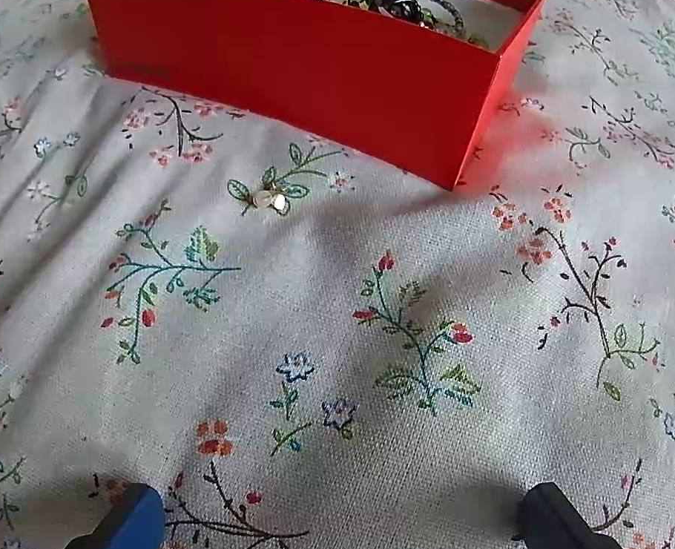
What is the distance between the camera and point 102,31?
0.174 metres

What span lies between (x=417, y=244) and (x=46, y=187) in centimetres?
14.1

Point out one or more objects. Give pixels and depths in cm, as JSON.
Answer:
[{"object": "red box", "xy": [301, 59], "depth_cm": 14.8}]

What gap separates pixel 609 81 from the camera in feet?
0.719

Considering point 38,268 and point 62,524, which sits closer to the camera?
point 62,524

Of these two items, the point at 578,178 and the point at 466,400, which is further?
the point at 578,178

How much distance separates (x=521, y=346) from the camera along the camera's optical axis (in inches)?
5.02

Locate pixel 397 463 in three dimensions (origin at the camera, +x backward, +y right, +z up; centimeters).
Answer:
(-10.8, 1.5, -4.7)

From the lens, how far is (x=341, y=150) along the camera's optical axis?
167 millimetres

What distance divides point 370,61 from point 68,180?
11.7 cm

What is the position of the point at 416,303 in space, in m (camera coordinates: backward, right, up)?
(-0.135, 0.023, -0.008)

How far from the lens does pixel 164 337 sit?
0.122 metres

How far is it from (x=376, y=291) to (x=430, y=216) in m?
0.035

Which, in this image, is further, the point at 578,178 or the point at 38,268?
the point at 578,178

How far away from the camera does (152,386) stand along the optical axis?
0.114 metres

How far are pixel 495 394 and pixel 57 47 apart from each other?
0.922ft

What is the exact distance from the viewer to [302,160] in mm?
163

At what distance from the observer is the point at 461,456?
10.9 cm
